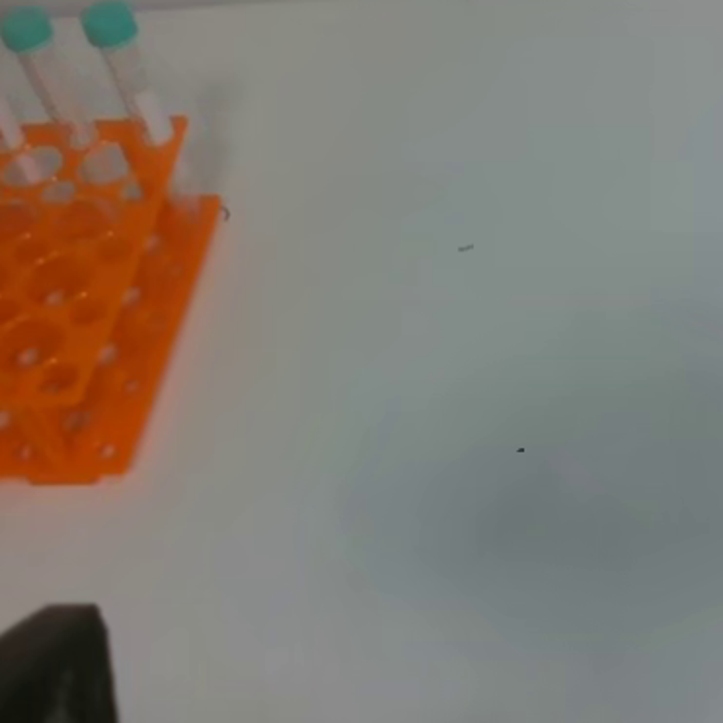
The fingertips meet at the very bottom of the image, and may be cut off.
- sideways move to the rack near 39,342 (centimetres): 19 left
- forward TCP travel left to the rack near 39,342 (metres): 0.34
